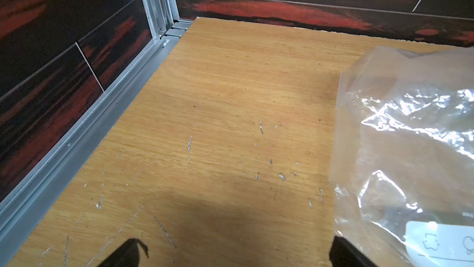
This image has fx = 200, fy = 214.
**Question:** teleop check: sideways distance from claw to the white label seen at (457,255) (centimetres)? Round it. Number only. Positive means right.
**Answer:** 16

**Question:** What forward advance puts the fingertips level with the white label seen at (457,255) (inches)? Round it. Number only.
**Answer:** 1

